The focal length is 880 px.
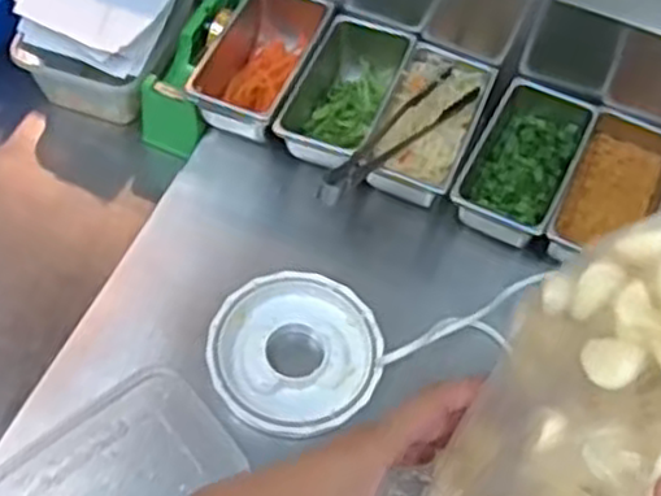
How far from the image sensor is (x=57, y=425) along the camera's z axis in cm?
61.0

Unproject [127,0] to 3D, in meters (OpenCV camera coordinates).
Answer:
(-0.172, -0.210, 0.745)

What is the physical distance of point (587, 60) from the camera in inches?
28.73

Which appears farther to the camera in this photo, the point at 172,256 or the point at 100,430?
the point at 172,256

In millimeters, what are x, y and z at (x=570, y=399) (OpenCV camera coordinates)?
(89, 56, 329)

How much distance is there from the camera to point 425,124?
2.323 ft

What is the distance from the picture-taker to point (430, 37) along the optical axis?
0.737 m

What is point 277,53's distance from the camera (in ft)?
2.522

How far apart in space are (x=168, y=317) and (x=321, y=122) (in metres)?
0.209

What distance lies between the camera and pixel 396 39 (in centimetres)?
74.7

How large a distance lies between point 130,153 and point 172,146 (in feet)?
0.125

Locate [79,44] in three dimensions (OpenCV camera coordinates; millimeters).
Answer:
(-209, -169, 728)

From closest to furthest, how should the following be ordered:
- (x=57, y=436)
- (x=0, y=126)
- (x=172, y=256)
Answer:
(x=57, y=436) → (x=172, y=256) → (x=0, y=126)

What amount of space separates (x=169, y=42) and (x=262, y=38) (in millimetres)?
84

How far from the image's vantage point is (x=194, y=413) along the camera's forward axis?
61.7 cm

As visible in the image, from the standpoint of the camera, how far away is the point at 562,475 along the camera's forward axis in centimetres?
32.8

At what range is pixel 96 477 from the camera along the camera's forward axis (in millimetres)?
593

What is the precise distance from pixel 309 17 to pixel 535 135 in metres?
0.223

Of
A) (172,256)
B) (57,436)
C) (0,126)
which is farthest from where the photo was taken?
(0,126)

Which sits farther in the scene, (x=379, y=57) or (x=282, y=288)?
(x=379, y=57)

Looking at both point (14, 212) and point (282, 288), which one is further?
point (14, 212)

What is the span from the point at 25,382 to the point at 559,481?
44.9cm

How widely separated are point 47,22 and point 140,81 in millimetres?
89
